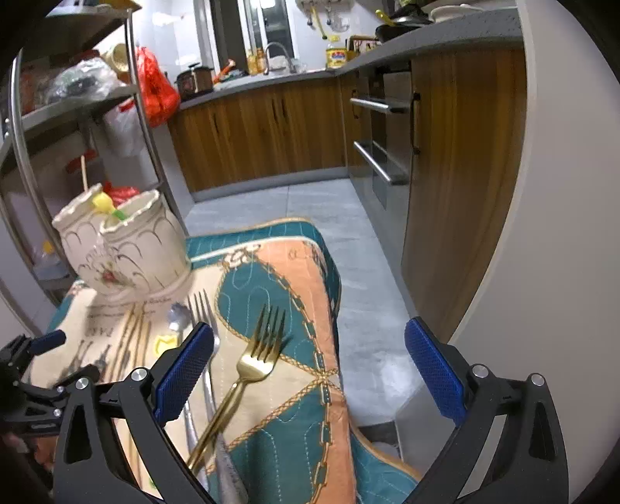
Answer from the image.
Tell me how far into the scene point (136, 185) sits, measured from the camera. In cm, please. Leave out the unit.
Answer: 101.0
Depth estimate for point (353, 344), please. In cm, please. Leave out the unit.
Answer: 70.0
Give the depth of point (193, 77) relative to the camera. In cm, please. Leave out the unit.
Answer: 115.2
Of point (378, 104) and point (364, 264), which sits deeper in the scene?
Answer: point (364, 264)
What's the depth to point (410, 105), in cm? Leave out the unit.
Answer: 42.7
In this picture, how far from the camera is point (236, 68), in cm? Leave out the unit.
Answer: 152.9
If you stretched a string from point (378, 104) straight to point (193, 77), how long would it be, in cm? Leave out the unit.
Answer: 142.6
